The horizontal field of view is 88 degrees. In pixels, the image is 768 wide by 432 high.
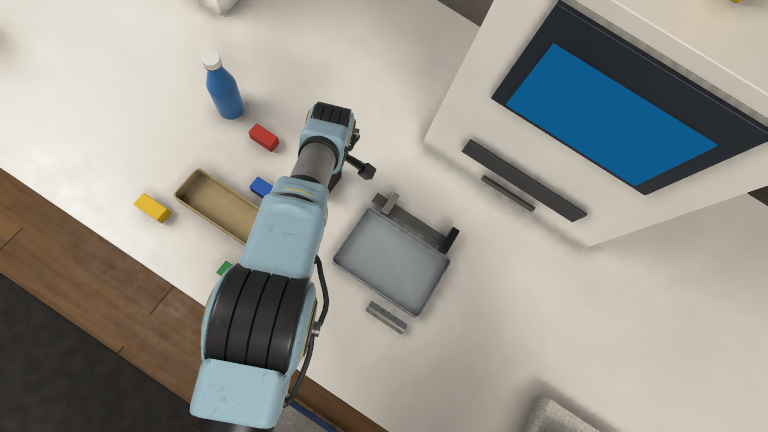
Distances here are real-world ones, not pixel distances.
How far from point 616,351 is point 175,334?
151.7 centimetres

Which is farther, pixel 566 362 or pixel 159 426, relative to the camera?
pixel 159 426

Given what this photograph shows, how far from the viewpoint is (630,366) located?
88.2 centimetres

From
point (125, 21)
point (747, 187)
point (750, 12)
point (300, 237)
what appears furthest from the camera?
point (125, 21)

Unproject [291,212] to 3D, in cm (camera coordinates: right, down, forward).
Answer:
(-10.2, -0.4, 43.8)

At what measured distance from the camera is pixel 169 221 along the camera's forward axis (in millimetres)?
832

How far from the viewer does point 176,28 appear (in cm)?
96.5

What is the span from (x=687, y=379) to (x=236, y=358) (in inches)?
39.25

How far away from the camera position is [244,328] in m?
0.36

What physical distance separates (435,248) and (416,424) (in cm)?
35.9

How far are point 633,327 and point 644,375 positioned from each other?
0.10 m

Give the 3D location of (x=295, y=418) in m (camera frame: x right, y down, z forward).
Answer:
(-0.312, 0.715, 1.409)

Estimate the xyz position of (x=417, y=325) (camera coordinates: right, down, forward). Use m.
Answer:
(0.071, 0.231, 0.842)

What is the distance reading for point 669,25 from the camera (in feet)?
1.53

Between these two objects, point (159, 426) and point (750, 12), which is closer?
point (750, 12)

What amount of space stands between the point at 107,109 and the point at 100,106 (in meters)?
0.02

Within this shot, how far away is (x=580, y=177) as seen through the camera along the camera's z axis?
2.463ft

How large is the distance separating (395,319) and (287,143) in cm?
46.4

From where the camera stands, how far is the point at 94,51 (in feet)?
3.01

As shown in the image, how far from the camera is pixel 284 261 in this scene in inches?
16.10

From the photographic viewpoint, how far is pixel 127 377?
1.50m

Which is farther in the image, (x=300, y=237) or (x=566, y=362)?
(x=566, y=362)

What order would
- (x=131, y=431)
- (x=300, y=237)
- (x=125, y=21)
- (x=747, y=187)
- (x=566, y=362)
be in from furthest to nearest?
1. (x=131, y=431)
2. (x=125, y=21)
3. (x=566, y=362)
4. (x=747, y=187)
5. (x=300, y=237)
